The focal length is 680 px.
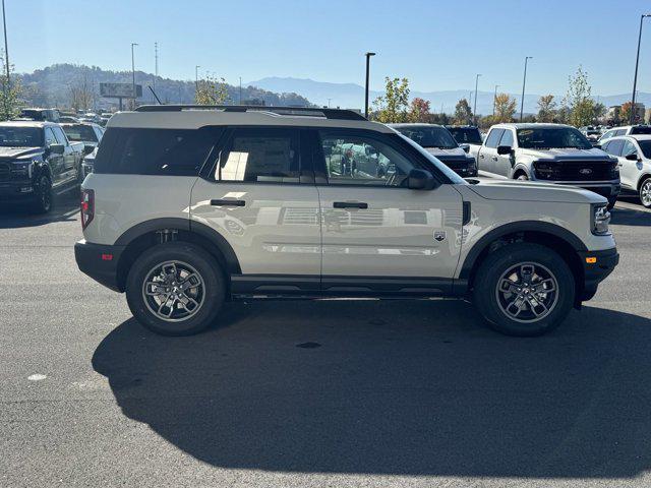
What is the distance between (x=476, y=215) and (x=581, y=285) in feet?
4.04

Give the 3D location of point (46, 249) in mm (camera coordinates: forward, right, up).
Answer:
(10234, -4219, -85)

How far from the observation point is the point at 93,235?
6059mm

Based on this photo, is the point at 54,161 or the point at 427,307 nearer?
the point at 427,307

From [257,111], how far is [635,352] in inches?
154

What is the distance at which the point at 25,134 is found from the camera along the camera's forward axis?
14742 millimetres

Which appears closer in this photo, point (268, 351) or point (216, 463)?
point (216, 463)

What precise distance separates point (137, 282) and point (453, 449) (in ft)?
10.7

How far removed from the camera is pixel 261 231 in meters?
5.92

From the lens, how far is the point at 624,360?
5.52 meters

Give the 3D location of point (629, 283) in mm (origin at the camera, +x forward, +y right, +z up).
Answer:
(8320, 3730, -481)

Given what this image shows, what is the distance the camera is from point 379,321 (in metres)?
6.59

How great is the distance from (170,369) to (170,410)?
80 cm

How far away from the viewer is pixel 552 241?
6230mm

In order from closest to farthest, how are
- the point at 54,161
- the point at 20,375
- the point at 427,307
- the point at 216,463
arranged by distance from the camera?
1. the point at 216,463
2. the point at 20,375
3. the point at 427,307
4. the point at 54,161

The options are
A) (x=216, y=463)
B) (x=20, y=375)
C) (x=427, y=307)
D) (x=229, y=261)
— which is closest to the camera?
(x=216, y=463)

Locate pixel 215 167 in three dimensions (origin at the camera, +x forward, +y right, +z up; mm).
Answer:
(6004, -978, 681)

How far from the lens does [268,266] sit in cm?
600

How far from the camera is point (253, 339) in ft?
19.8

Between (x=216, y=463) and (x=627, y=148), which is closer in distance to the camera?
(x=216, y=463)

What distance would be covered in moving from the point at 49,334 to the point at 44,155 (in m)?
9.23

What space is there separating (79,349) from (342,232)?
244cm

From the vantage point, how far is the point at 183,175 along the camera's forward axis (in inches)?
236
